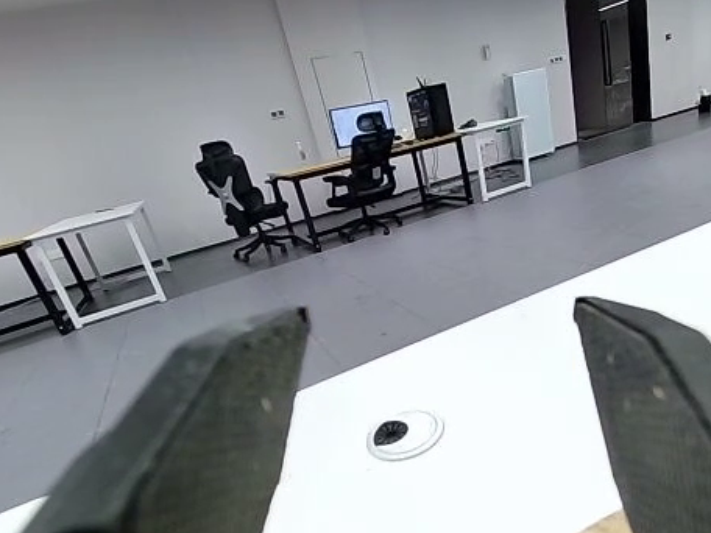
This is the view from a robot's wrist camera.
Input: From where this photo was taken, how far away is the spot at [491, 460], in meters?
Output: 0.306 m or so.
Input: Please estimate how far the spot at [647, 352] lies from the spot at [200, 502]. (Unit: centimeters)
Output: Just about 6.5 cm.
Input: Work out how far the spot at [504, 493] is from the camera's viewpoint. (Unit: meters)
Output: Roughly 0.276 m.
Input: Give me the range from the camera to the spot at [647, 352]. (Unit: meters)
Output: Estimated at 0.064 m.
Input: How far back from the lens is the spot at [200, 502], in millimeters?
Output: Estimated at 62 mm.
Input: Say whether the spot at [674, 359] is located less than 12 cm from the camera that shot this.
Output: yes
